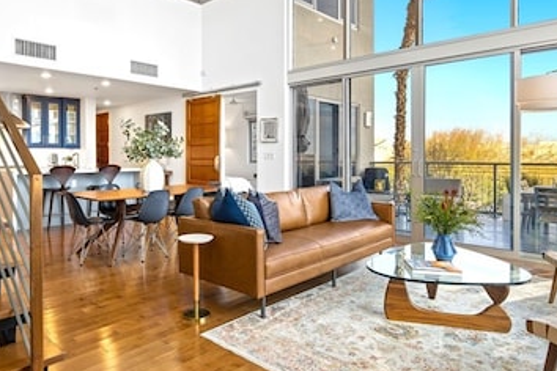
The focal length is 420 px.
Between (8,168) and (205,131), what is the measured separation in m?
6.20

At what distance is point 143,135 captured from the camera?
5390 mm

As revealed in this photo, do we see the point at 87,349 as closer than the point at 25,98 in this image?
Yes

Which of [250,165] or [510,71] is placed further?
[250,165]

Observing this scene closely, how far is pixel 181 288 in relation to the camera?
375 centimetres

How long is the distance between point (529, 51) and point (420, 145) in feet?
4.92

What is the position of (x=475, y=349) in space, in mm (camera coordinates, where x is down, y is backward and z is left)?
(995, -2879, -1183)

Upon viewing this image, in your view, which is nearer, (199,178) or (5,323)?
(5,323)

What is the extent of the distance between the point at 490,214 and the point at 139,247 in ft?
13.9

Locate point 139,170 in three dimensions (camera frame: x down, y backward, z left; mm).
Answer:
(-303, -7708, 2694)

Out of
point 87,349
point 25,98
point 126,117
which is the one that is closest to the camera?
point 87,349

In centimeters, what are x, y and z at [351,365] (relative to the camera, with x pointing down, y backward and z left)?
(102, -260, -39)

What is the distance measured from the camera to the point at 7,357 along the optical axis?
195 centimetres

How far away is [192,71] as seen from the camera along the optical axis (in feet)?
25.3

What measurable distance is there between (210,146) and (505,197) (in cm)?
492

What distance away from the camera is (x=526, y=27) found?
478cm

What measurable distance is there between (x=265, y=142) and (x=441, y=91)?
9.16 ft

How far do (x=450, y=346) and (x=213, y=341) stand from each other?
1.50 metres

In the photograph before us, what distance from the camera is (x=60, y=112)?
8.25 m

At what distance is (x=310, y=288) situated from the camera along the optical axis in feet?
12.8

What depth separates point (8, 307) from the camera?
6.83 feet

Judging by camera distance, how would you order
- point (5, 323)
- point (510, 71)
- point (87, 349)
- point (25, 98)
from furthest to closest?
point (25, 98) > point (510, 71) > point (87, 349) > point (5, 323)

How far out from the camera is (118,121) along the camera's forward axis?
33.5 ft
